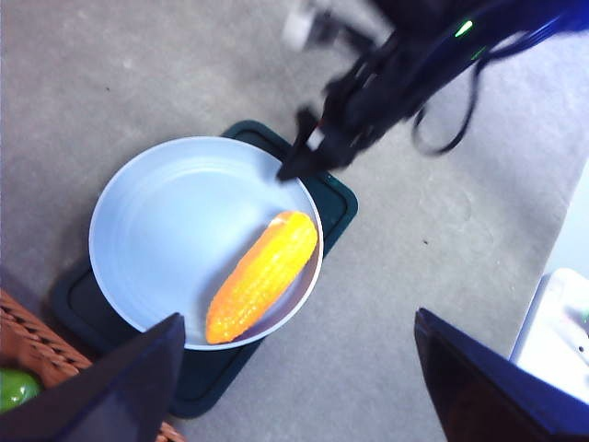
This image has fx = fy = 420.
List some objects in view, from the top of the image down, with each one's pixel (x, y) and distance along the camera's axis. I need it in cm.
- light blue plate: [176, 220]; 40.1 cm
- yellow corn cob: [270, 266]; 35.3 cm
- dark green tray: [77, 300]; 35.2 cm
- brown wicker basket: [26, 341]; 28.7 cm
- green vegetable: [17, 387]; 28.1 cm

